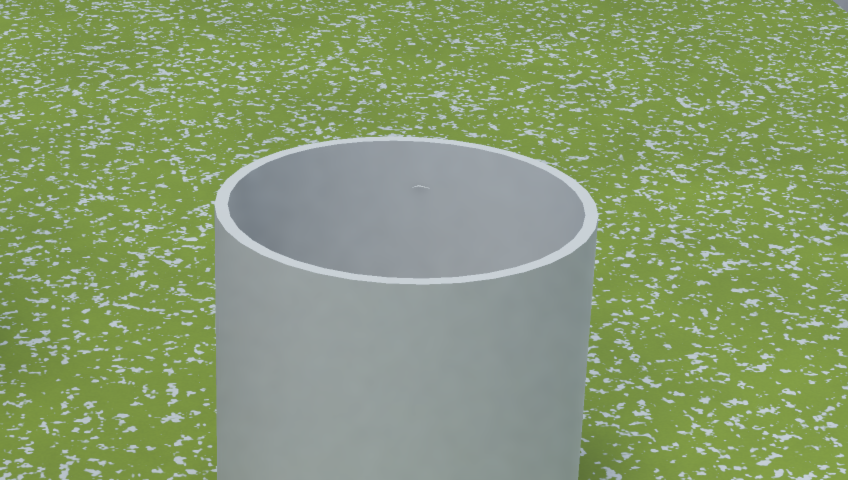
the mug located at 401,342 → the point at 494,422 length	3 centimetres
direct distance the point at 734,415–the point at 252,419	16 centimetres
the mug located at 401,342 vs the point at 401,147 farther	The point at 401,147
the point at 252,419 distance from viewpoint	44 centimetres
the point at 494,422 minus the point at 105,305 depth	-16 centimetres
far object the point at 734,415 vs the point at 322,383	The point at 734,415
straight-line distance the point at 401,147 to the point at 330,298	8 centimetres
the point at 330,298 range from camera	41 centimetres
